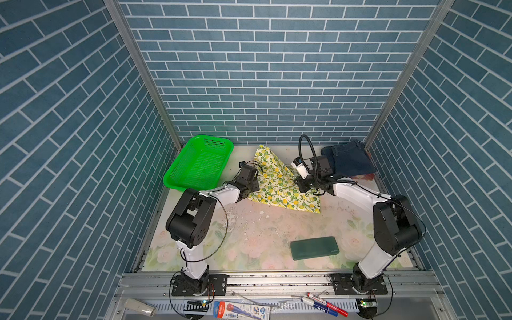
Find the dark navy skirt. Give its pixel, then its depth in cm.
(352, 158), 109.4 cm
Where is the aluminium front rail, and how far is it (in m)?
(133, 293), 0.756 m
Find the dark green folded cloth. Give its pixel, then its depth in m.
(326, 246), 0.841 m
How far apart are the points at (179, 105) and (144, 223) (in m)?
0.621
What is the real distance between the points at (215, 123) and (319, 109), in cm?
59.9
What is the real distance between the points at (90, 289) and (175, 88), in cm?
85.9
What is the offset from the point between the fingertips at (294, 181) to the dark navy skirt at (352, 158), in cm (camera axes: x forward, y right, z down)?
15.8, 35.0, -11.2
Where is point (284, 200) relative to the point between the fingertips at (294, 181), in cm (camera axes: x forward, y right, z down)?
4.4, -4.0, 10.1
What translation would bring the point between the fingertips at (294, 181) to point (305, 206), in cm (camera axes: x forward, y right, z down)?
2.7, 6.0, 12.7
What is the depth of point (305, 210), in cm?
95.0
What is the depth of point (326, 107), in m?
1.066
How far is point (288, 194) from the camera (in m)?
0.997
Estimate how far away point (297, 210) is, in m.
0.957
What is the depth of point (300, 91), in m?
1.000
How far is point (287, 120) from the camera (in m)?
1.138
